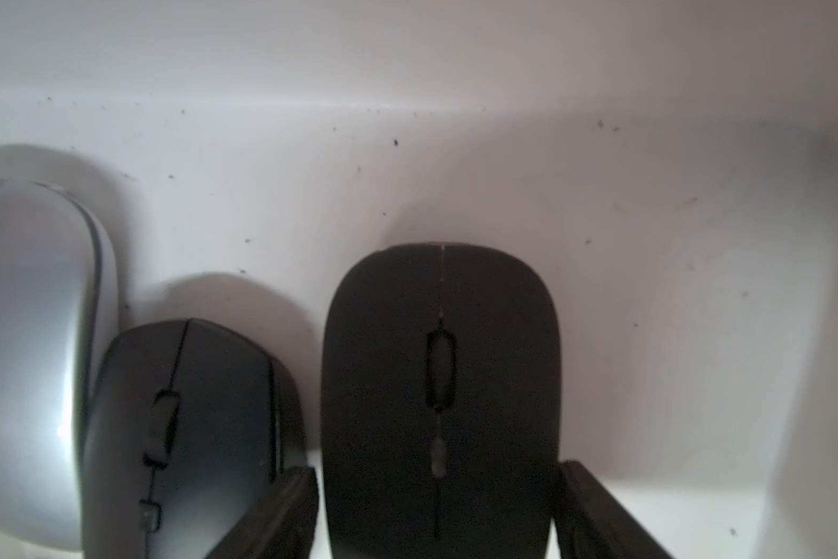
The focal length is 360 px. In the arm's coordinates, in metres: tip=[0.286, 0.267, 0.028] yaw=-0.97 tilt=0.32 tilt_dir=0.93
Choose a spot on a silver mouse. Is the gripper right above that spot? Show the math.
Silver mouse: pixel (9, 333)
Going straight down, the gripper lands at: (430, 493)
Offset right in the picture ≈ -0.104 m
Offset up in the picture ≈ 0.041 m
Picture right, in the arm's axes = (cos(yaw), sin(yaw)) = (cos(-0.97), sin(-0.97)) = (0.565, -0.825)
Picture up, in the arm's axes = (-sin(yaw), cos(yaw)) = (0.825, 0.565)
Move = offset right · picture right + offset up · picture up = -0.104 · (0.565, -0.825) + 0.041 · (0.825, 0.565) = (-0.025, 0.109) m
Goal = tip + move = (0.286, 0.267) + (-0.025, 0.109) = (0.261, 0.376) m
Length of the move = √((-0.025)² + 0.109²) = 0.112 m
Lined up (within 0.02 m)? 0.112 ≥ 0.02, so no
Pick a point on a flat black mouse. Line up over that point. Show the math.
Flat black mouse: pixel (440, 362)
Going straight down, the gripper lands at: (430, 493)
Offset right in the picture ≈ 0.004 m
Offset up in the picture ≈ 0.037 m
Picture right, in the arm's axes = (cos(yaw), sin(yaw)) = (cos(-0.97), sin(-0.97)) = (0.565, -0.825)
Picture up, in the arm's axes = (-sin(yaw), cos(yaw)) = (0.825, 0.565)
Move = offset right · picture right + offset up · picture up = 0.004 · (0.565, -0.825) + 0.037 · (0.825, 0.565) = (0.033, 0.018) m
Goal = tip + move = (0.286, 0.267) + (0.033, 0.018) = (0.319, 0.285) m
Length of the move = √(0.033² + 0.018²) = 0.038 m
Lined up before moving (within 0.02 m)? 0.038 ≥ 0.02, so no
